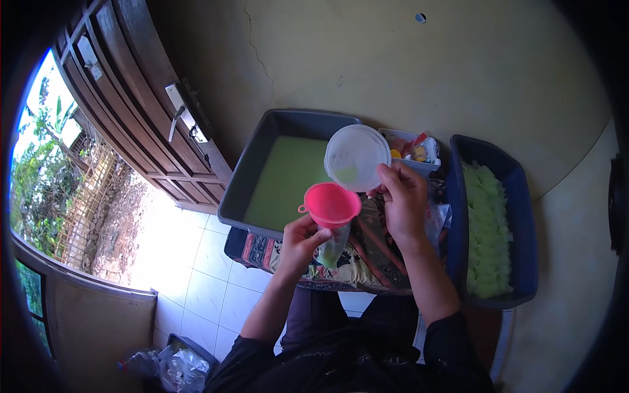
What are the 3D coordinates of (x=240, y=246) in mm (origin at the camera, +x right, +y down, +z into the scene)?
(-214, 117, 521)

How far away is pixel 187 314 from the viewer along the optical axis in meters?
0.992

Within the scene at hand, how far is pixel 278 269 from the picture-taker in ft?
1.080

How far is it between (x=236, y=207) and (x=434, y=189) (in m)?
0.592

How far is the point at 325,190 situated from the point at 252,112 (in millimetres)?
476

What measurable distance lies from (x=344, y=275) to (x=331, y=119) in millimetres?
430

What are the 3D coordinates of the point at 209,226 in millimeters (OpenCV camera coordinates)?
(-759, 160, 1268)

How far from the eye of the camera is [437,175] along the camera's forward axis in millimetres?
580

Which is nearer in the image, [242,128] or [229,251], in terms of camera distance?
[229,251]

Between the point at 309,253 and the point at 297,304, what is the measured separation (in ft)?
1.120

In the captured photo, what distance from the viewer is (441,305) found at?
284mm

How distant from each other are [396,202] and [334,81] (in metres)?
0.397

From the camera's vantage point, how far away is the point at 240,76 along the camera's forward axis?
0.474 metres

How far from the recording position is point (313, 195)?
29.4cm

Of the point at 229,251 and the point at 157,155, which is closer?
the point at 229,251

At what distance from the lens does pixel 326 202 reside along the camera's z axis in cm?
31.0

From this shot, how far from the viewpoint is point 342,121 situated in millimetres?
544

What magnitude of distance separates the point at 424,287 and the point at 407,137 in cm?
46.6

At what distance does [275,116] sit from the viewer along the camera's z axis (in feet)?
1.874

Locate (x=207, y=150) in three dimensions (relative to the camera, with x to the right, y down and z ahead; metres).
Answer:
(-0.392, -0.191, 0.619)
